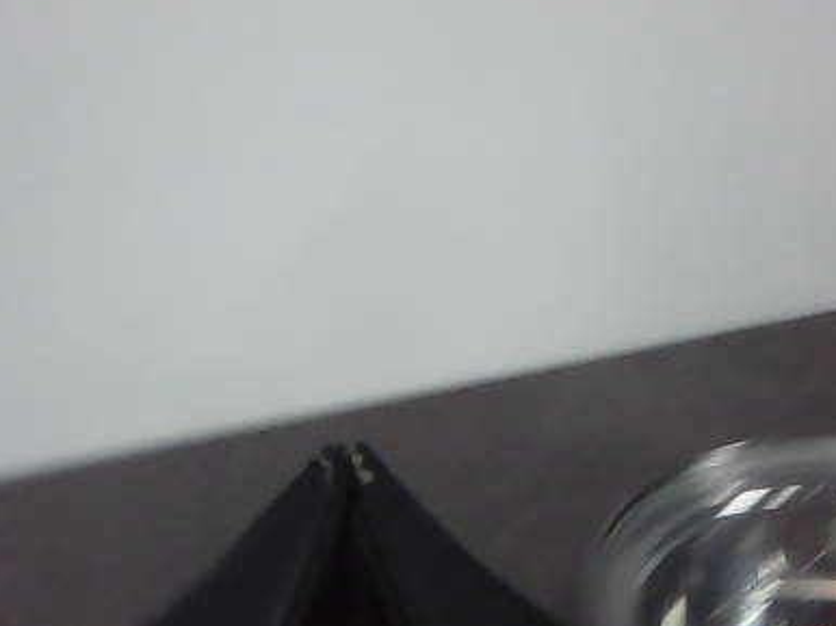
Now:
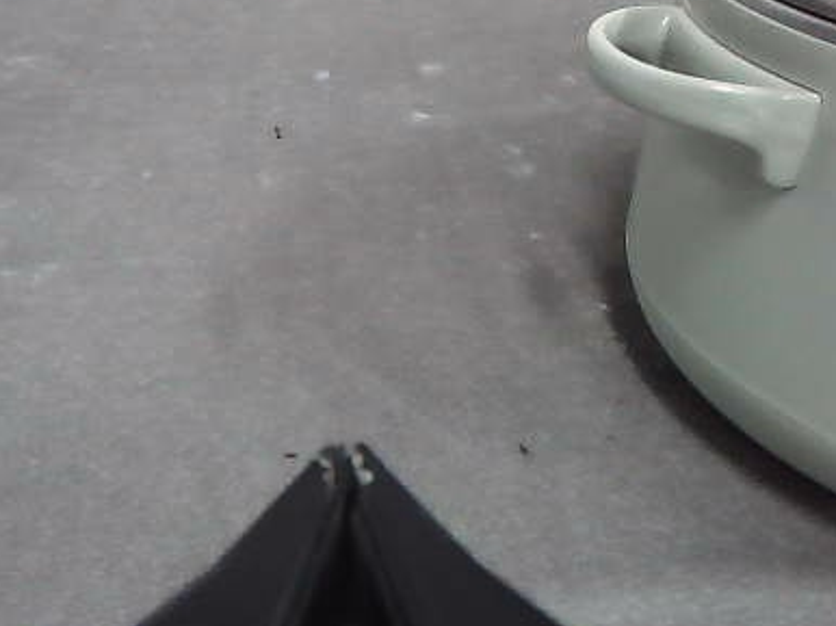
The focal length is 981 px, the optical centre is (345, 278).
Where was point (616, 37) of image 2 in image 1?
out of view
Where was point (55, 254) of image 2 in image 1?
out of view
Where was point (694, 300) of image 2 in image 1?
out of view
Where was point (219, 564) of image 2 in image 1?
on the gripper
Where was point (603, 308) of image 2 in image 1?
out of view
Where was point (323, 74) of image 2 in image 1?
hidden
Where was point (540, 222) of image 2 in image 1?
out of view
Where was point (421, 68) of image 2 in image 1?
hidden
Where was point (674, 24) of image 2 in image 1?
out of view
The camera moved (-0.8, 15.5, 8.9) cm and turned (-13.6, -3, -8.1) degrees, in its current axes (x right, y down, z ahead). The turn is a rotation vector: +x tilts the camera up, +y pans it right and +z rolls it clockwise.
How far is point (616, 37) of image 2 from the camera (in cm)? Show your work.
In image 1: out of view, so can't triangulate
Depth by eye ≈ 28.0 cm
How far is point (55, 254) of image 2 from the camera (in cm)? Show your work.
In image 1: out of view, so can't triangulate
Depth by eye ≈ 42.0 cm
